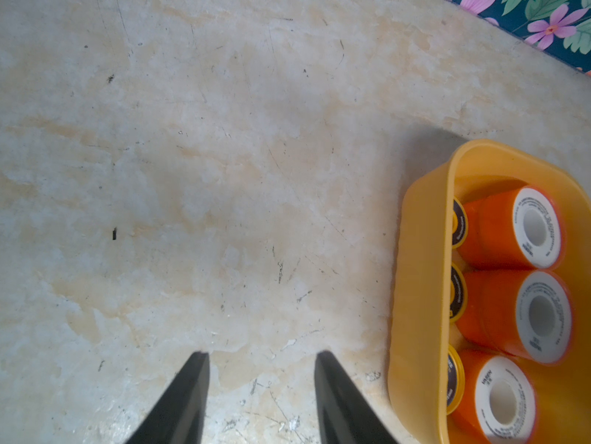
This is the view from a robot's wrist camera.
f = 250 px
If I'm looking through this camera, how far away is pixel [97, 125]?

18.8cm

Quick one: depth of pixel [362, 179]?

26.2cm

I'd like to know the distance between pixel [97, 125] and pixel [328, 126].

21.1cm

